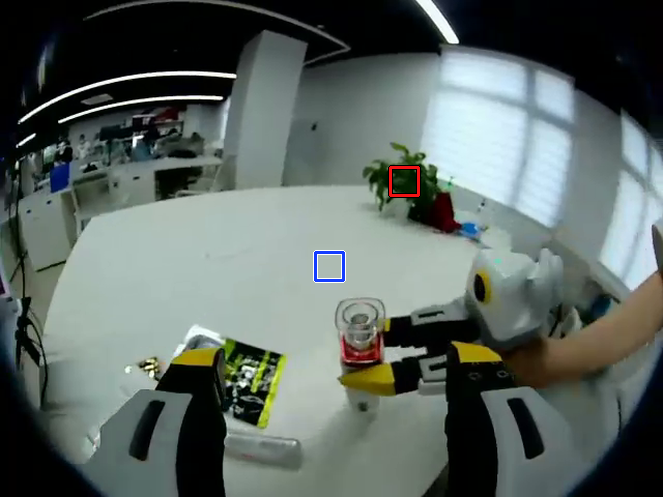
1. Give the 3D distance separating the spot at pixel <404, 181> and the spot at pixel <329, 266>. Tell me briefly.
roughly 56.3 cm
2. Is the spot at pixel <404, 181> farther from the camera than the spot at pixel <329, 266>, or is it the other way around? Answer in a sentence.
The spot at pixel <404, 181> is more distant.
